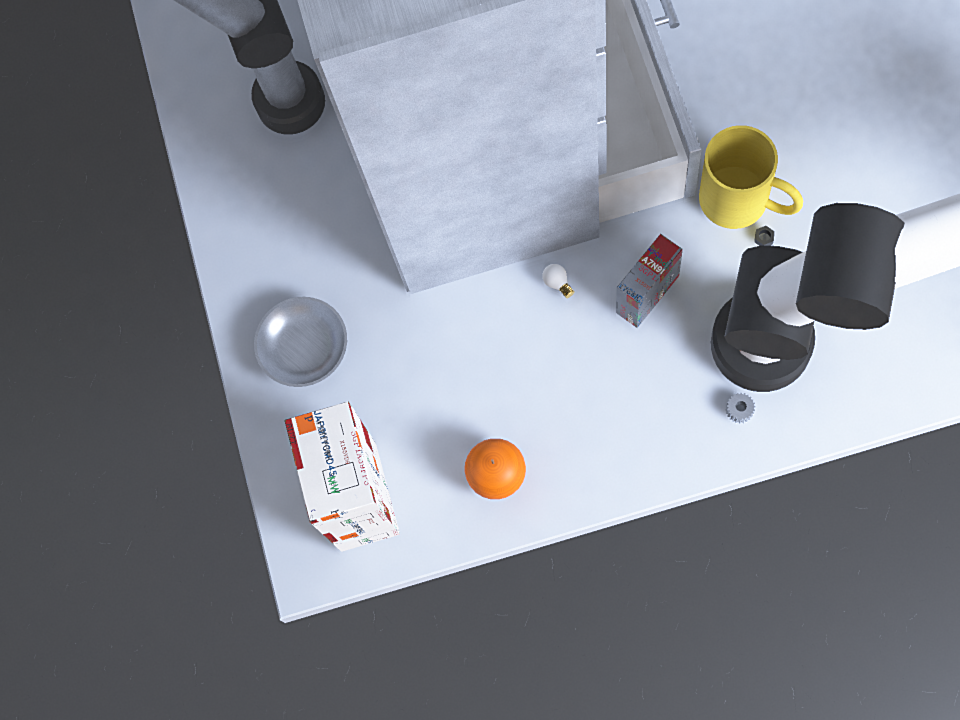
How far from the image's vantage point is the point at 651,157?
159.9 centimetres

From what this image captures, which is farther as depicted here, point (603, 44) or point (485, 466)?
point (485, 466)

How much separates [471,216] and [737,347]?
28.4 cm

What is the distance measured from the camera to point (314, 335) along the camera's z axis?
5.186 feet

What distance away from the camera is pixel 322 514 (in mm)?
1355

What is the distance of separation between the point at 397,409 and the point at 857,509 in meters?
1.006

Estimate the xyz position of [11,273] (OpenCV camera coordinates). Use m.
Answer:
(-0.790, -0.146, 2.518)

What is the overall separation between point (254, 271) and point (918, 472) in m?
1.177

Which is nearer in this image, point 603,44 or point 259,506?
point 603,44

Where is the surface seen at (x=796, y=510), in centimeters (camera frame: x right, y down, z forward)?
(48.7, 23.1, 229.6)

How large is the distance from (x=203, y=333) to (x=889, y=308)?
144.6cm

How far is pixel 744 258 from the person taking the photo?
141.3 cm

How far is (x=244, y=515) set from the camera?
2.366m

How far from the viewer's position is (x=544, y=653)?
89.22 inches

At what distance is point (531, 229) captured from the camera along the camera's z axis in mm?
1513

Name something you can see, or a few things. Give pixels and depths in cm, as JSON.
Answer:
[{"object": "box", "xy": [341, 477], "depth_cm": 136.4}, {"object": "gear", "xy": [743, 402], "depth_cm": 151.3}]

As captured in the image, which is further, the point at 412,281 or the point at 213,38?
the point at 213,38

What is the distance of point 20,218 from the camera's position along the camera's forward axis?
2.546 meters
